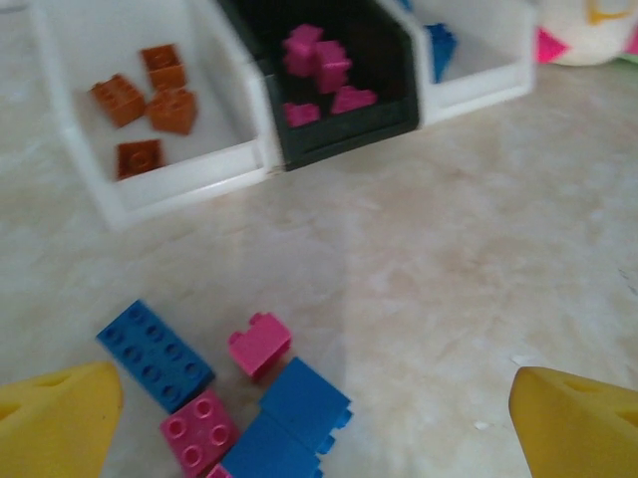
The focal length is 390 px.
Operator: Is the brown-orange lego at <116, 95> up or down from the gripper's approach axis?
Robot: For pointing at the brown-orange lego at <116, 95>, the required vertical shift in the gripper frame is up.
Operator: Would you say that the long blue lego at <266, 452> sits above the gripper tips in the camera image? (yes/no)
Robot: No.
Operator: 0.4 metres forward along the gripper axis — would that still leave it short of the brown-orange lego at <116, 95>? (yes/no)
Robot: No
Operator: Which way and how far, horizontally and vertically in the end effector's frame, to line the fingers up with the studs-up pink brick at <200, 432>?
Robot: Go 0.059 metres to the left and 0.105 metres down.
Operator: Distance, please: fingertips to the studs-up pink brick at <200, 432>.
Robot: 0.138 metres from the fingertips.
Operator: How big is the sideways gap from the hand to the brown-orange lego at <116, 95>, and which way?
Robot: Roughly 0.158 metres to the left.
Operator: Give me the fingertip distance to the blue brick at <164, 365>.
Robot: That's about 0.152 metres.
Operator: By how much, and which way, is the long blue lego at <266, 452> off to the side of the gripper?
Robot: Approximately 0.024 metres to the left.
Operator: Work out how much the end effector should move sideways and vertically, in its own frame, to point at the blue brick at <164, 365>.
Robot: The in-plane displacement from the gripper axis to the blue brick at <164, 365> amounts to 0.083 metres to the left and 0.085 metres down.
